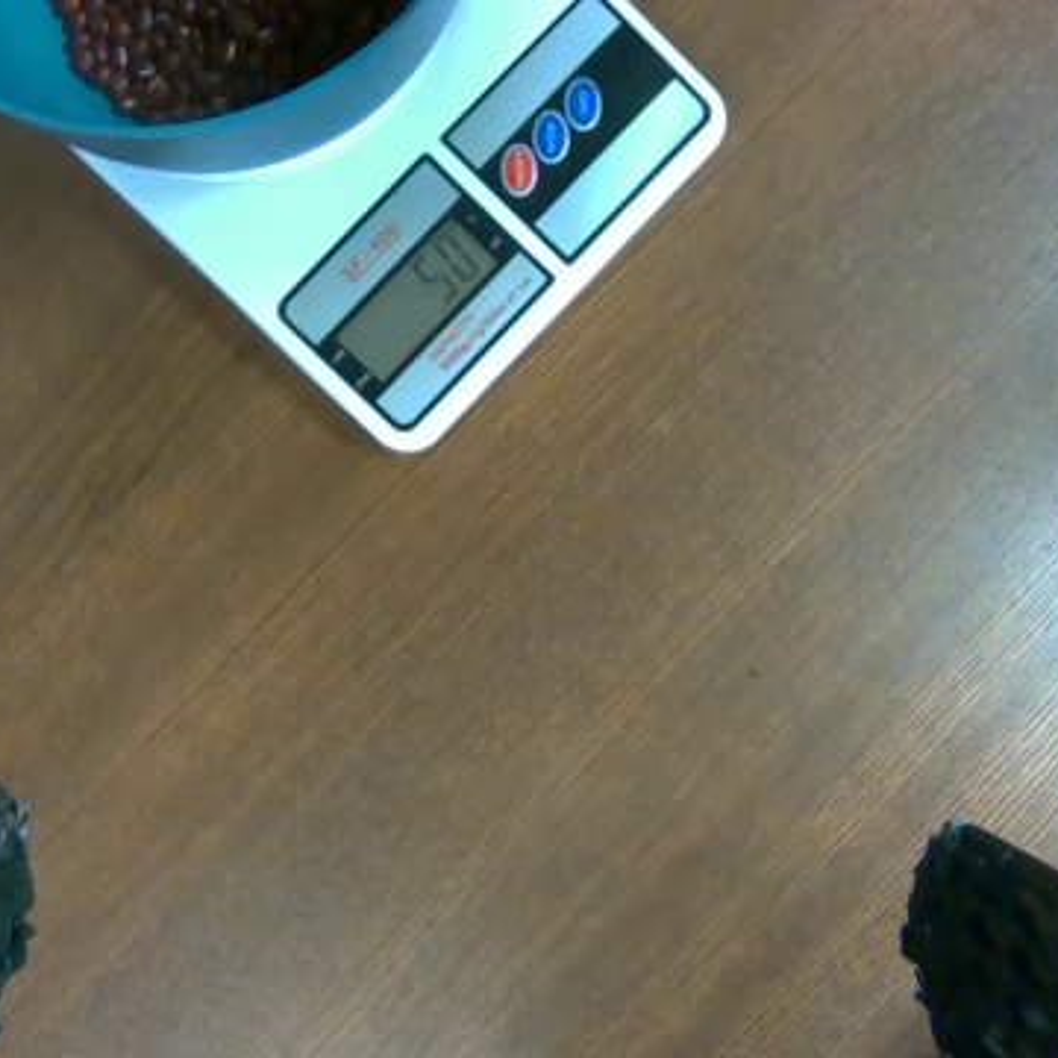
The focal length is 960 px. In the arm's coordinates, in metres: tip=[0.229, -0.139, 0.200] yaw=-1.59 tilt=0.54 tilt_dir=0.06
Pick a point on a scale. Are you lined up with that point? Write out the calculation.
Scale: pixel (404, 248)
Going straight down, the gripper lands at: (513, 693)
Gap right in the picture ≈ -0.035 m
Gap up in the picture ≈ 0.137 m
Picture right, in the arm's axes = (cos(yaw), sin(yaw)) = (cos(-1.59), sin(-1.59)) = (-0.019, -1.000)
Picture up, in the arm's axes = (-sin(yaw), cos(yaw)) = (1.000, -0.019)
Move = gap right · picture right + gap up · picture up = -0.035 · (-0.019, -1.000) + 0.137 · (1.000, -0.019) = (0.138, 0.032) m
Target = tip + move = (0.229, -0.139) + (0.138, 0.032) = (0.367, -0.107) m
Length of the move = √(0.138² + 0.032²) = 0.142 m
Lined up (within 0.02 m)? 0.142 ≥ 0.02, so no
